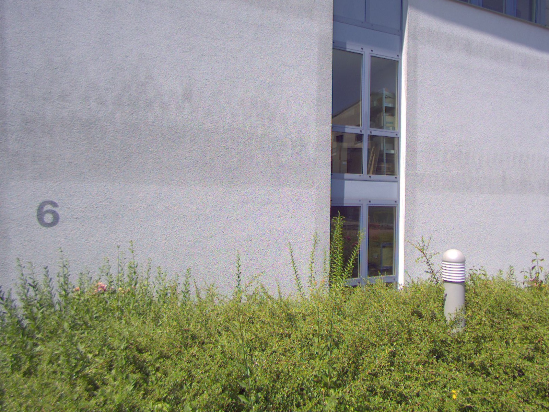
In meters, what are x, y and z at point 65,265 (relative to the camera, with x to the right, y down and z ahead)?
(-3.26, 0.89, 5.40)

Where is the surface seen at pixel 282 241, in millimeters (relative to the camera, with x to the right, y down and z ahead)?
(157, 679, 6655)

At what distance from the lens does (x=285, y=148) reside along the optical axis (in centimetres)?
660

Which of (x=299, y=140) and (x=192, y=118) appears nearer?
(x=192, y=118)

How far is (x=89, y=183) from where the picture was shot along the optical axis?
5.50m

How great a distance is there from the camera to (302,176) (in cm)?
674

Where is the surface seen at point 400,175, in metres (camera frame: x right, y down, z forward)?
(2.89, -0.67, 7.63)

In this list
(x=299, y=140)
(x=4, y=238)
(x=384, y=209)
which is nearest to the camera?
(x=4, y=238)

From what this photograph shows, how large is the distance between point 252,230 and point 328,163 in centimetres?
223

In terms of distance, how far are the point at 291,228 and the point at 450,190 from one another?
169 inches

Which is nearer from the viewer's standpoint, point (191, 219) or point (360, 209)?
point (191, 219)

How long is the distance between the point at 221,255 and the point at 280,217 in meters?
1.33

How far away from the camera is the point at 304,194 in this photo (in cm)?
677

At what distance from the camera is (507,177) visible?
28.7 feet

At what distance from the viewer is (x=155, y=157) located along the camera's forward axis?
5.82 meters

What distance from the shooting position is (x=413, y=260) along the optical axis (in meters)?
7.72

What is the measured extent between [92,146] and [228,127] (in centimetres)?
220

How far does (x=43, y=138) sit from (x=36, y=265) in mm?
1859

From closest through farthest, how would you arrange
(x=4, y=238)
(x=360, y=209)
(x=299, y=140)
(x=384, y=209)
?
1. (x=4, y=238)
2. (x=299, y=140)
3. (x=360, y=209)
4. (x=384, y=209)

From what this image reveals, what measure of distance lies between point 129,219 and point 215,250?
152 centimetres

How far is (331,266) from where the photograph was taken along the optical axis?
9.75 m

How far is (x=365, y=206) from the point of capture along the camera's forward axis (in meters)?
7.42

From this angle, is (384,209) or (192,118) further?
(384,209)
